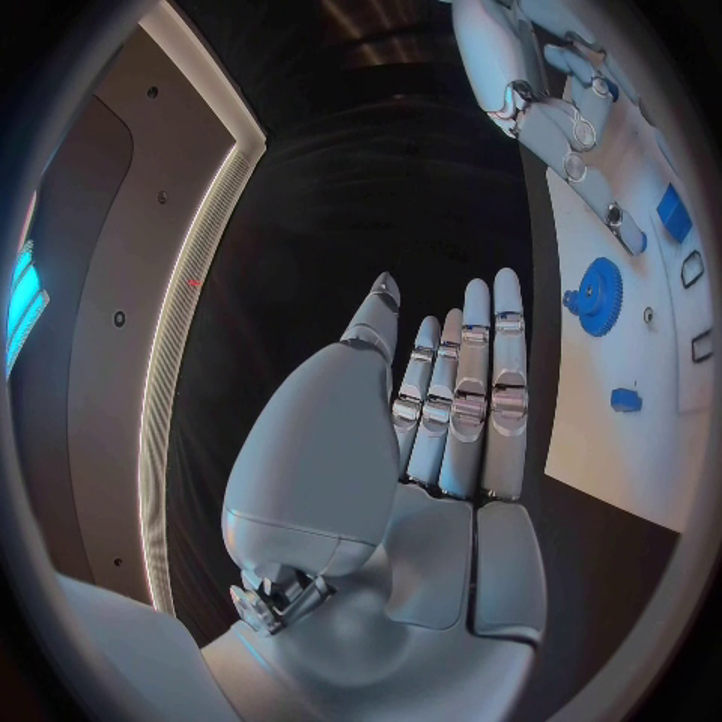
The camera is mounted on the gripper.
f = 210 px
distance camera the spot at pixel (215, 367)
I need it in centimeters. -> About 84.9 cm.
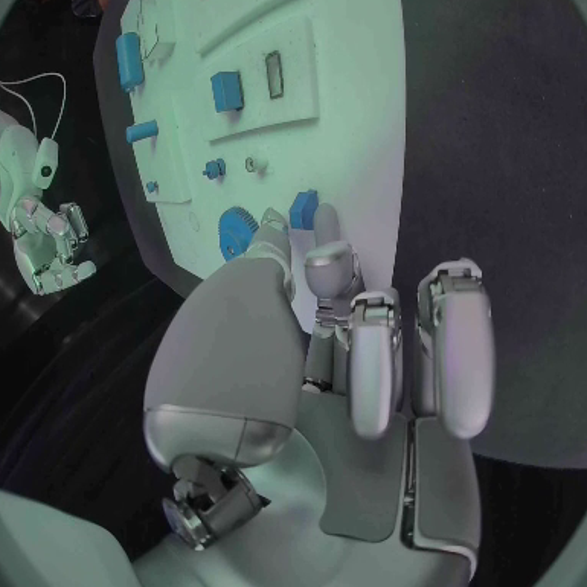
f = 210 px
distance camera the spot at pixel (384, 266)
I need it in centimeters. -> About 15.9 cm.
